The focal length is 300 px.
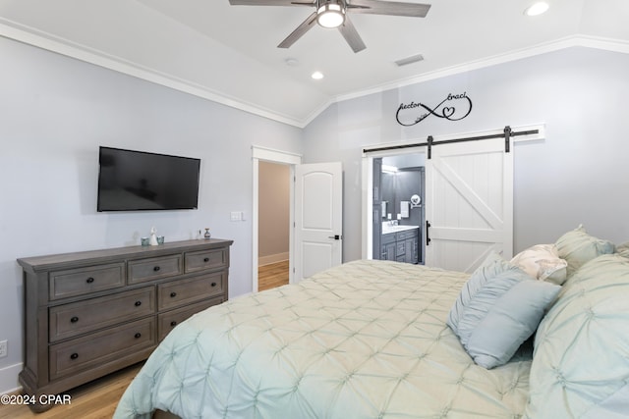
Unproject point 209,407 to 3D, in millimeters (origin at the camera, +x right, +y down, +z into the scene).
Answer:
(-433, 822, 1234)

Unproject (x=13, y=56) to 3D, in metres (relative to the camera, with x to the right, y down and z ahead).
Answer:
(-2.27, -1.16, 2.25)

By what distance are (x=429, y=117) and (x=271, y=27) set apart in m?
2.18

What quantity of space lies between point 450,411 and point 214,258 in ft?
8.76

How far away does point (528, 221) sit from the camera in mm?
3188

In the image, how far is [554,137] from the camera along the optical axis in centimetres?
304

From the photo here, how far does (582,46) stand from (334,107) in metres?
2.87

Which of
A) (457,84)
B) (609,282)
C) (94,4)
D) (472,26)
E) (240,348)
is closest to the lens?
(609,282)

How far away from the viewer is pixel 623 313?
75cm

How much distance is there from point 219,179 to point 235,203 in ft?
1.26

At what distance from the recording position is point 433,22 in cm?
270

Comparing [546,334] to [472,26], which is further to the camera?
[472,26]

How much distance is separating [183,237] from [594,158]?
4.29 m

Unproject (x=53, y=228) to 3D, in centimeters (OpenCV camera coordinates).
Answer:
(-212, 15, 243)

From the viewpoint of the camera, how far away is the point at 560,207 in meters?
3.03

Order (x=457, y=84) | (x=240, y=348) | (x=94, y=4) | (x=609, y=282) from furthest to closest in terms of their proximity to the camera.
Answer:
(x=457, y=84) → (x=94, y=4) → (x=240, y=348) → (x=609, y=282)

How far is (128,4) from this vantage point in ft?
7.97

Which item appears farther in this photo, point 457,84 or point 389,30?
point 457,84

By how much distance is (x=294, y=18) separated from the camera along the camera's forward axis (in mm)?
2637

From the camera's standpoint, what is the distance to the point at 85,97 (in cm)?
260

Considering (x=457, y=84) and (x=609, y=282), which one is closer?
(x=609, y=282)

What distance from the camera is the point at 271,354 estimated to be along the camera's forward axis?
1.17m

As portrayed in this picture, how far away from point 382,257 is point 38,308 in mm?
4116
